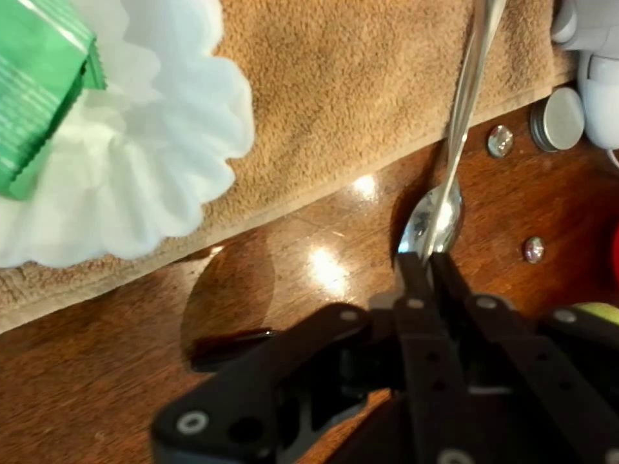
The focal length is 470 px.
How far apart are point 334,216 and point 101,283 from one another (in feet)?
0.387

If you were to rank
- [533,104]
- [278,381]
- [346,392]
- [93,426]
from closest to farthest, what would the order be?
[278,381] < [346,392] < [93,426] < [533,104]

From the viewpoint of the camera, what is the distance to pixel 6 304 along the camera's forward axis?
194mm

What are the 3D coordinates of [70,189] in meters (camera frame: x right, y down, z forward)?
(-0.088, -0.016, 0.180)

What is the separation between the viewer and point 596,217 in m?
0.356

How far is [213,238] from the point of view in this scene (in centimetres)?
22.6

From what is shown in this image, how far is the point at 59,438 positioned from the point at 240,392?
16.4cm

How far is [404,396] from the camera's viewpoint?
87mm

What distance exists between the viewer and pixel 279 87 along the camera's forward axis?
0.227 meters

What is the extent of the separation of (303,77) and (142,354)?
0.152 meters

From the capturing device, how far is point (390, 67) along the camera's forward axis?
0.252 meters

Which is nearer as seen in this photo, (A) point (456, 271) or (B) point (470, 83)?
(A) point (456, 271)

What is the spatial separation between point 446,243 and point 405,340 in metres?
0.185

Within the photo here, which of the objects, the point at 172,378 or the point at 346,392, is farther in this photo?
the point at 172,378

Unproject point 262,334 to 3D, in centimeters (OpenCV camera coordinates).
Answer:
(-2.4, 5.3, 24.5)

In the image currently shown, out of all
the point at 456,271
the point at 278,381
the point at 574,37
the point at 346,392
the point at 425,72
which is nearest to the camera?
the point at 278,381

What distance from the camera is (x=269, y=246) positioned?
0.244m

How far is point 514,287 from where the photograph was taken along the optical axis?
328 millimetres

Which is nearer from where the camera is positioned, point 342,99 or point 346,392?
point 346,392

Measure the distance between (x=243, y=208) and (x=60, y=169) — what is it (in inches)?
3.01

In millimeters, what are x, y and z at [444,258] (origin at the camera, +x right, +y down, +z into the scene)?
(46, 9, 159)

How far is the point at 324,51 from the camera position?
23.6cm

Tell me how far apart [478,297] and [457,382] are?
0.046m
